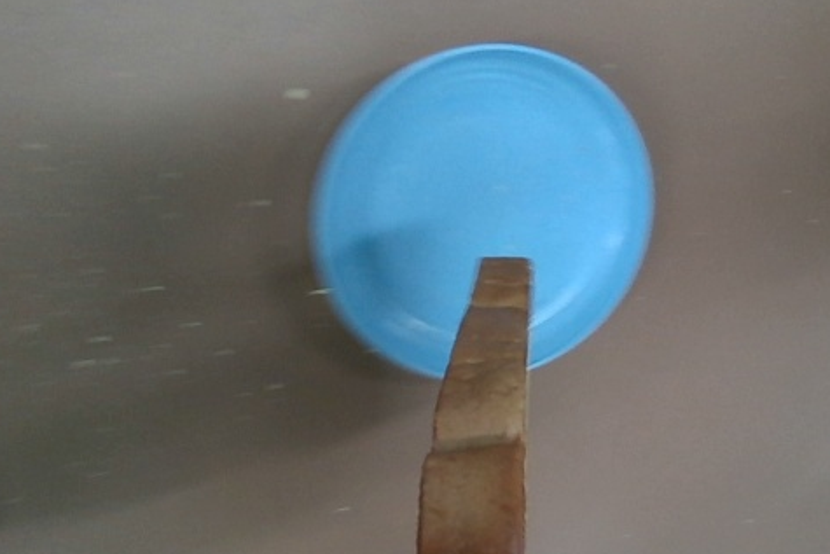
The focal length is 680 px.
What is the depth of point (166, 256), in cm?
36.3
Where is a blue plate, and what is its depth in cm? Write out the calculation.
Location: (495, 149)
Opposite edges: (311, 227), (651, 189)
Apparent size = √((651 − 311)² + (227 − 189)²) = 342 px
Physical size ≈ 20.6 cm
Distance from the camera = focal length × physical size ÷ apparent size = 680 × 20.6 ÷ 342 = 41.0 cm
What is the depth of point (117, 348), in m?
0.373
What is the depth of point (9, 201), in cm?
32.8
